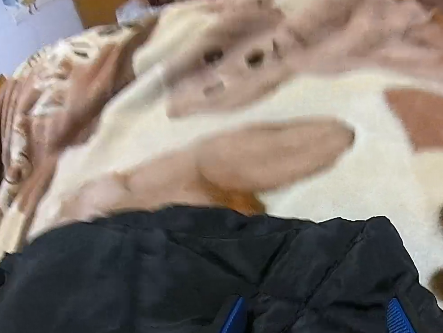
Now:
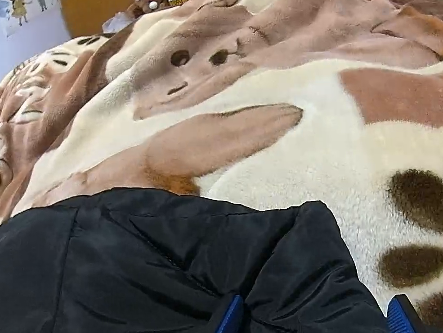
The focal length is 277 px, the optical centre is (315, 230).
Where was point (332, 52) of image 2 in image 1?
[370, 61]
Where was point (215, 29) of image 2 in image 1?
[249, 28]
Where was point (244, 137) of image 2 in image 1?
[301, 154]
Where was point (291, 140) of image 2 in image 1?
[348, 163]
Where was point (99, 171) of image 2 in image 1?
[142, 176]
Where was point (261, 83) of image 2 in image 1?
[305, 93]
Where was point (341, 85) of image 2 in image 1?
[387, 106]
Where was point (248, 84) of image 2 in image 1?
[292, 93]
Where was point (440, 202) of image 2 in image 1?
out of view
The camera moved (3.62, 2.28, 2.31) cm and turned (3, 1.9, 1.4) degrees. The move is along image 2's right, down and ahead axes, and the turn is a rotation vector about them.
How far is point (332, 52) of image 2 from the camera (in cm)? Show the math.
Same point in image 1: (370, 61)
Lens distortion: too large to triangulate
Depth ≈ 30.6 cm
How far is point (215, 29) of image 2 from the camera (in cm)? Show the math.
Same point in image 1: (249, 28)
Lens distortion: too large to triangulate
Depth ≈ 34.1 cm
